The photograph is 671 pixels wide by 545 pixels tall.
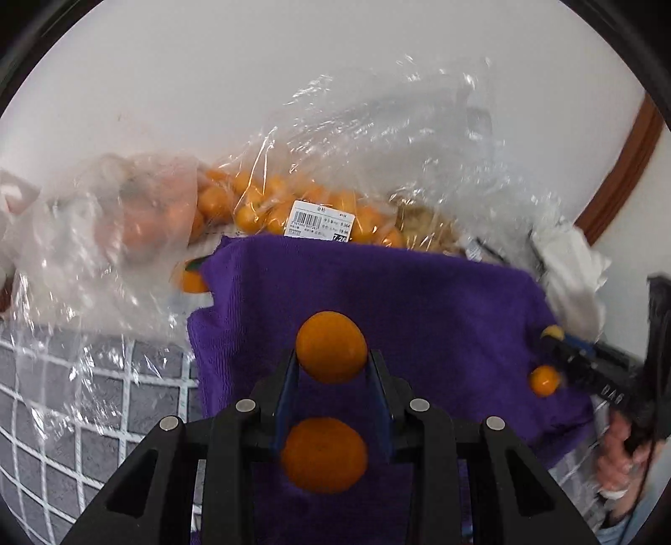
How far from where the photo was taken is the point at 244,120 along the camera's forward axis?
0.211m

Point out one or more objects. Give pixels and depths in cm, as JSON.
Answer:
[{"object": "white wall", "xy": [252, 84], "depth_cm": 18.4}, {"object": "purple towel", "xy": [378, 294], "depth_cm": 20.8}]

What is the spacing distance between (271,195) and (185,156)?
0.112 metres

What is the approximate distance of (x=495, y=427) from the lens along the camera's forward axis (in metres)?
0.061

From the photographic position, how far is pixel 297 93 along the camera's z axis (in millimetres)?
196

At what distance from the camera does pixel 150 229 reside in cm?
15.0

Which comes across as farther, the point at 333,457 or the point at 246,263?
the point at 246,263

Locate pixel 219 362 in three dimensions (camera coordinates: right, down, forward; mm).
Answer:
(-57, 36, 118)

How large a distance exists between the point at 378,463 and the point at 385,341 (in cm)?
8.9

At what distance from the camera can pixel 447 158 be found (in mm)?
257

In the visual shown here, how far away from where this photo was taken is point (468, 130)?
0.787ft

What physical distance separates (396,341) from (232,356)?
0.121m

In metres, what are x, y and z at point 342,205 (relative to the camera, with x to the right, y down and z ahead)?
(0.010, -0.081, 0.234)

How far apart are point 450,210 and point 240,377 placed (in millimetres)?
269

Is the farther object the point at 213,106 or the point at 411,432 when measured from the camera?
the point at 213,106

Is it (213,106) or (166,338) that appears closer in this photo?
(166,338)

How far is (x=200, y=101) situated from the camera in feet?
0.606

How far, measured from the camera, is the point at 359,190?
0.256 m
